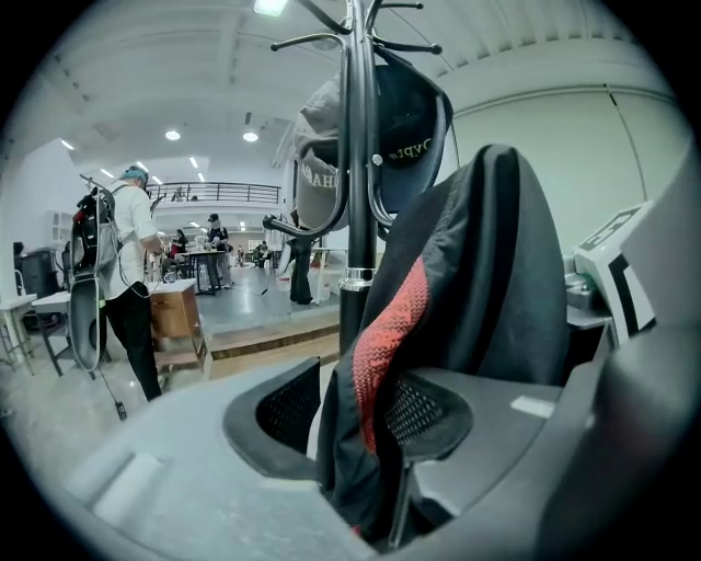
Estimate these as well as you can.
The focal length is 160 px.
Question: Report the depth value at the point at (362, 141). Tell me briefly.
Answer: Around 0.5 ft.

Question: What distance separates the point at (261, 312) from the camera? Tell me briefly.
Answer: About 6.2 ft.

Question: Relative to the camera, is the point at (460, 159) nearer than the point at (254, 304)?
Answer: Yes.

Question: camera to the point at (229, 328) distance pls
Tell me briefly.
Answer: Estimated at 5.0 ft.

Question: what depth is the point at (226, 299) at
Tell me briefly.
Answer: Maybe 7.5 ft.

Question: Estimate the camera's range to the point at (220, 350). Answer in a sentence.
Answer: Its depth is about 4.0 ft.

